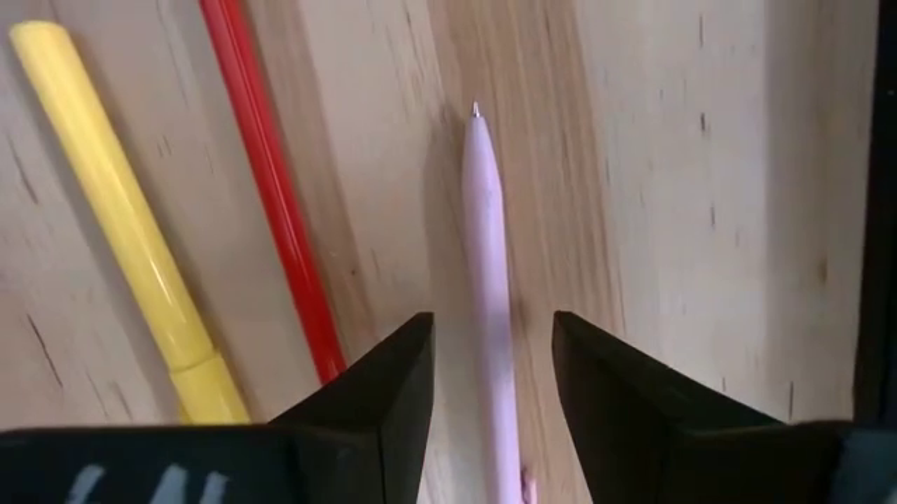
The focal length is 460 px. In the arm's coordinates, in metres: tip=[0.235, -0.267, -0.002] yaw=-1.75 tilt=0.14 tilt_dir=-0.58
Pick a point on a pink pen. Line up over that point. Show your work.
Pink pen: pixel (489, 266)
Going straight down, the gripper lands at: (499, 326)
Offset right in the picture ≈ -0.003 m
Offset up in the picture ≈ 0.016 m
Picture right, in the arm's axes = (cos(yaw), sin(yaw)) = (cos(-1.75), sin(-1.75)) = (-0.178, -0.984)
Picture up, in the arm's axes = (-sin(yaw), cos(yaw)) = (0.984, -0.178)
Move = offset right × picture right + offset up × picture up = -0.003 × (-0.178, -0.984) + 0.016 × (0.984, -0.178) = (0.016, 0.000) m
Goal = tip + move = (0.235, -0.267) + (0.016, 0.000) = (0.251, -0.267) m
Length of the move = √(0.016² + 0.000²) = 0.016 m
Already lined up (within 0.02 m)? 0.016 < 0.02, so yes
